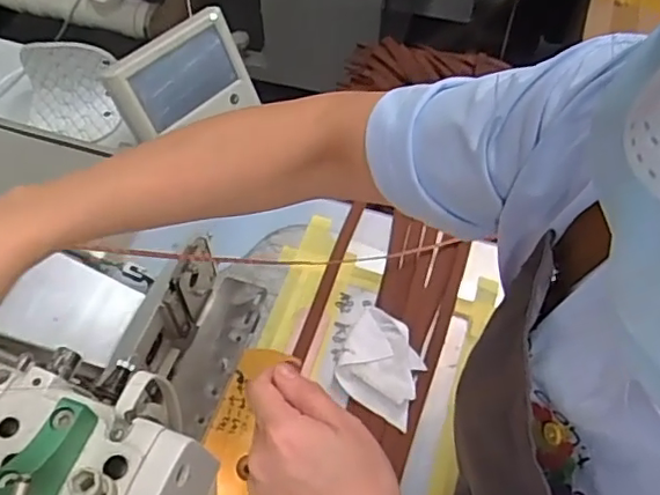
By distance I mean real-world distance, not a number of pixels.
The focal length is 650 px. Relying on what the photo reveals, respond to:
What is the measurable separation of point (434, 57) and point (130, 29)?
1179 millimetres

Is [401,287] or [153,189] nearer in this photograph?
[153,189]

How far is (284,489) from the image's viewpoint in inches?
13.35

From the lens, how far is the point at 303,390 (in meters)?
0.367

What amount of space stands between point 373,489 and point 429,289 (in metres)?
0.405

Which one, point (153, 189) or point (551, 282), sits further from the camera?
point (153, 189)

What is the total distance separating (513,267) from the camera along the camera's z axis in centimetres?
39.7

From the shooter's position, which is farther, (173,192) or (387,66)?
(387,66)

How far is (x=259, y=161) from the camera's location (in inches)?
16.75

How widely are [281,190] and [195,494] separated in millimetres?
208

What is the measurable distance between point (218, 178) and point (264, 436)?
16.8 centimetres

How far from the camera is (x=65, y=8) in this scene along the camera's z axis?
2033 millimetres

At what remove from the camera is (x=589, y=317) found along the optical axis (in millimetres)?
282

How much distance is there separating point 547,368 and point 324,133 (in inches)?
8.45

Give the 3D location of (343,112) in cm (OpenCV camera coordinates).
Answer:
(0.9, -9.2, 44.2)

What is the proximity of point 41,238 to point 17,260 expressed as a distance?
0.018 m

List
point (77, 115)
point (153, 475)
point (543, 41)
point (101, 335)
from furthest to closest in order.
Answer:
point (543, 41) → point (77, 115) → point (101, 335) → point (153, 475)

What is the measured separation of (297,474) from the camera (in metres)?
0.331

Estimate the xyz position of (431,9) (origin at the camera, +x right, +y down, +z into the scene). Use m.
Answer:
(0.353, -0.828, 2.252)

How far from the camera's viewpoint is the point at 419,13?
2.243 metres

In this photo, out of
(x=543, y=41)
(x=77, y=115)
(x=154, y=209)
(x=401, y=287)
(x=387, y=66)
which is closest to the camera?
(x=154, y=209)

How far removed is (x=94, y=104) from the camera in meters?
1.062

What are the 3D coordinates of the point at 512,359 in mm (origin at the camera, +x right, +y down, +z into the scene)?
(98, 60, 348)
